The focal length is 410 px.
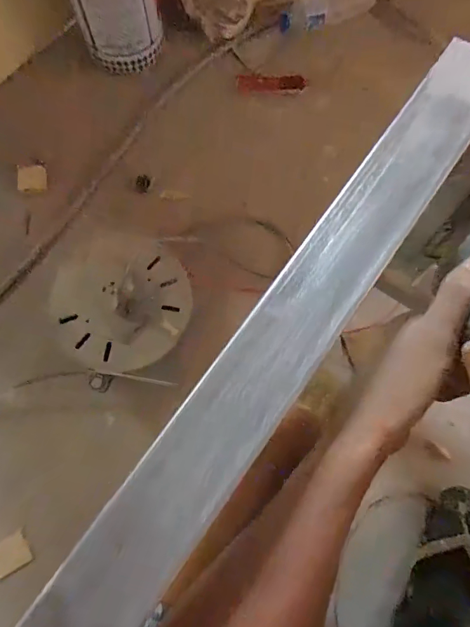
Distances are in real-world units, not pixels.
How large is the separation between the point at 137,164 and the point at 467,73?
0.62 m

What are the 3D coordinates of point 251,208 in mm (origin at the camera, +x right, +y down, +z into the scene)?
(32, -200, 794)

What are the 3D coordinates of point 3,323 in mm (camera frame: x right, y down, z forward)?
(-437, 20, 782)

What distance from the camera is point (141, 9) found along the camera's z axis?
30.88 inches

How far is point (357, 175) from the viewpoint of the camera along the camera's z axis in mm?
264

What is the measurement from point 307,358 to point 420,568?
0.55m

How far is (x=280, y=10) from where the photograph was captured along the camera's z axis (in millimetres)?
883

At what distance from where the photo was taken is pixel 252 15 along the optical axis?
2.903 feet

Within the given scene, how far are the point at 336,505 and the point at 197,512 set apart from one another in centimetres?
9.5

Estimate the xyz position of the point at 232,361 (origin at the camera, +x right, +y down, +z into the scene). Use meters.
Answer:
(-0.001, 0.027, 0.231)

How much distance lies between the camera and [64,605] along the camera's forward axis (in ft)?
0.66

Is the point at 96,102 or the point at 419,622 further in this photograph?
the point at 96,102

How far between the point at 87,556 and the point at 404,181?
27.7 centimetres

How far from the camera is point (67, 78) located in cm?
94.5

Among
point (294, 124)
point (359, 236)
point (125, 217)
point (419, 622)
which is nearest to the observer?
point (359, 236)

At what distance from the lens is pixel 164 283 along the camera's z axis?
698 mm

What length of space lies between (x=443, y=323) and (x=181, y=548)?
190mm

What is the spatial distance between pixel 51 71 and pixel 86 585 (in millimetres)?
1038

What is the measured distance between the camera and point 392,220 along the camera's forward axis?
0.25 metres

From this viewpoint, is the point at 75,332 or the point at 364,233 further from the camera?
the point at 75,332

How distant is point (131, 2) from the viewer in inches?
30.55

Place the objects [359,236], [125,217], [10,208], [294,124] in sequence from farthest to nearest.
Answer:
[10,208]
[294,124]
[125,217]
[359,236]

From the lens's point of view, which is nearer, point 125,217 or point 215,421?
point 215,421
